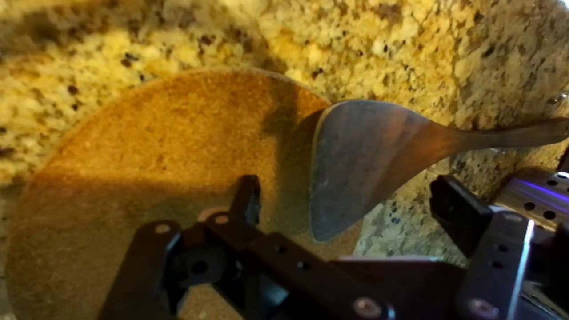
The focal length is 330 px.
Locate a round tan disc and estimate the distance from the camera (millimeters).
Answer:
(178, 134), 134 millimeters

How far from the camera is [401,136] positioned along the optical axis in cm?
19.4

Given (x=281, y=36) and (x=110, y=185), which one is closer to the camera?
(x=110, y=185)

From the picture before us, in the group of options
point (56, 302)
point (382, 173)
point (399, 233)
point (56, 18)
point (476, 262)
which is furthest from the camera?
point (399, 233)

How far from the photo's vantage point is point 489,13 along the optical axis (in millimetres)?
212

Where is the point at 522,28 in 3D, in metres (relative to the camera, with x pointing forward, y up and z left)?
(0.234, 0.095, -0.168)

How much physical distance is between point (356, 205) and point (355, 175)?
0.065 ft

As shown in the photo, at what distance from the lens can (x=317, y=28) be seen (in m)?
0.158

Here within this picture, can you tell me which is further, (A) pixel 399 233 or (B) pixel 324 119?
(A) pixel 399 233

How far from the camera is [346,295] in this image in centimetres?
7.4

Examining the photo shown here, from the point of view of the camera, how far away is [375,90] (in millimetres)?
189

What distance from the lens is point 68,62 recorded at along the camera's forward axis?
0.383 ft

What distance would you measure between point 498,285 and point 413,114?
13.5 centimetres

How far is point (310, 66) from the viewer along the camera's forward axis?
16.3cm

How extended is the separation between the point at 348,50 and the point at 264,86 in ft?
0.182

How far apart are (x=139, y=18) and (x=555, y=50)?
310 mm

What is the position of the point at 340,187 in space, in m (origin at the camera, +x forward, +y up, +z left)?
(0.164, -0.014, -0.027)

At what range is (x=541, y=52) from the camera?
0.839 feet
